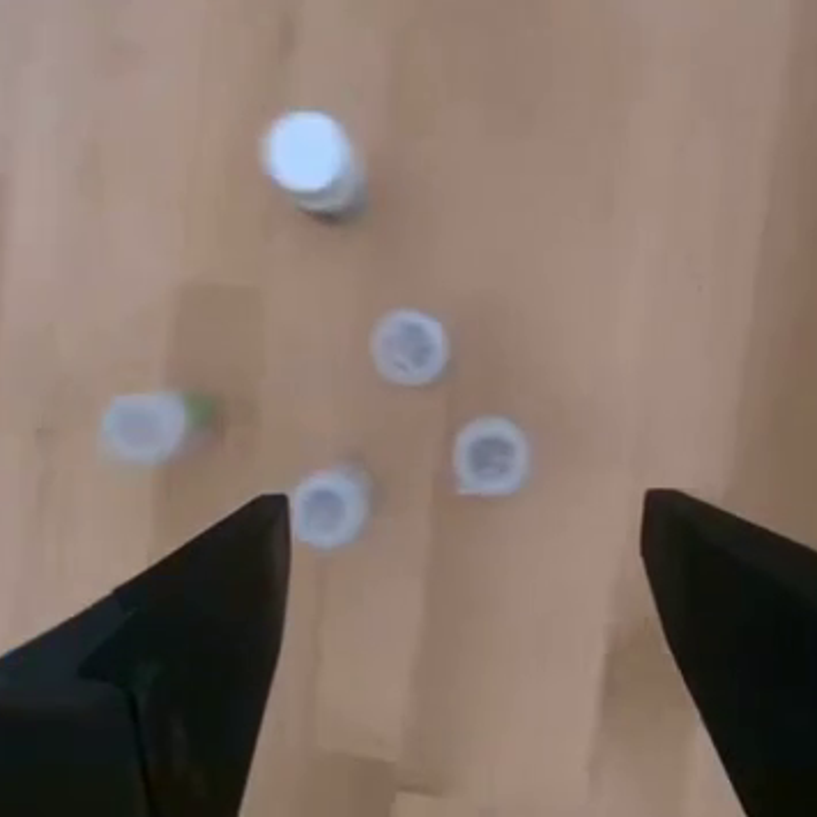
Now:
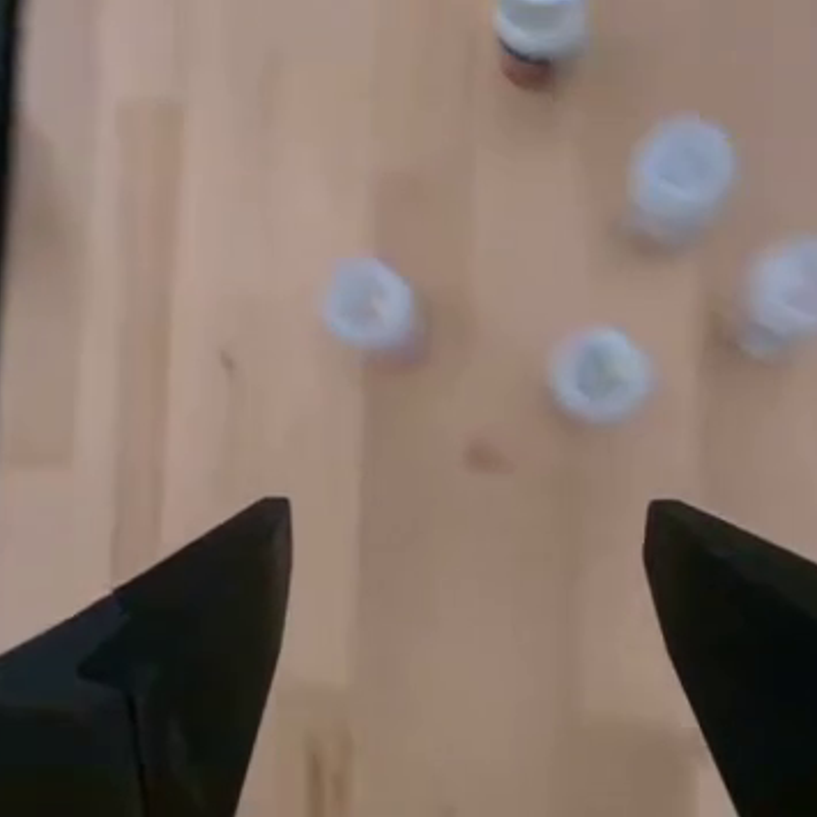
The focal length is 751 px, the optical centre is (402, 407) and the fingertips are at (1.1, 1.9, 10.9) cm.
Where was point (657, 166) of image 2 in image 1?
[388, 345]
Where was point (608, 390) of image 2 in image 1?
[332, 522]
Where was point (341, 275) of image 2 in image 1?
[123, 400]
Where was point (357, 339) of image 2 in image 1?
[133, 454]
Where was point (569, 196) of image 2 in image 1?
[347, 322]
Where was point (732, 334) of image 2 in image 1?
[451, 478]
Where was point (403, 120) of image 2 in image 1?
[211, 233]
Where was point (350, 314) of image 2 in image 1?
[127, 434]
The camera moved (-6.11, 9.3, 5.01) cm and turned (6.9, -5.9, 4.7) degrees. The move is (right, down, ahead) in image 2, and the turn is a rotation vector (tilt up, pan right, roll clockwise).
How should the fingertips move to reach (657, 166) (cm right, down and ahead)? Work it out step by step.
Match in image 1: (388, 345)
Lens distortion: small
Without the rotation = (388, 345) rotated by (-6.9, 5.9, -4.7) degrees = (464, 434)
Parallax in y = 434 - 166 = 268 px
Pixels from centre = 434 - 407 = 27 px
Depth = (focal length · move down - pixels from centre · move ahead) / parallax = (751 · 9.3 - 27 · 5.01) / 268 = (6984.3 - 135.27) / 268 = 6849.03 / 268 = 25.6 cm
Right of the camera = (x - centre x) · depth / focal length = (657 - 402) · 25.6 / 751 = 8.7 cm
Down from the camera = (y - centre y) · depth / focal length = (166 - 407) · 25.6 / 751 = -8.2 cm
From the fingertips = (right, down, depth) - fingertips = (8.7, -8.2, 25.6) - (1.1, 1.9, 10.9) = (7.6, -10.1, 14.7) cm
Would closing now pinch that exact spot? no
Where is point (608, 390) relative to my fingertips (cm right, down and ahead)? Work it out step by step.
Match in image 1: (332, 522)
Lens distortion: small
Without the rotation = (332, 522) rotated by (-6.9, 5.9, -4.7) degrees = (422, 618)
Parallax in y = 618 - 390 = 228 px
Pixels from centre = 618 - 407 = 211 px
Depth = (focal length · move down - pixels from centre · move ahead) / parallax = (751 · 9.3 - 211 · 5.01) / 228 = (6984.3 - 1057.11) / 228 = 5927.19 / 228 = 26.0 cm
Right of the camera = (x - centre x) · depth / focal length = (608 - 402) · 26.0 / 751 = 7.1 cm
Down from the camera = (y - centre y) · depth / focal length = (390 - 407) · 26.0 / 751 = -0.6 cm
From the fingertips = (right, down, depth) - fingertips = (7.1, -0.6, 26.0) - (1.1, 1.9, 10.9) = (6.0, -2.5, 15.1) cm
Would closing now pinch that exact spot? no
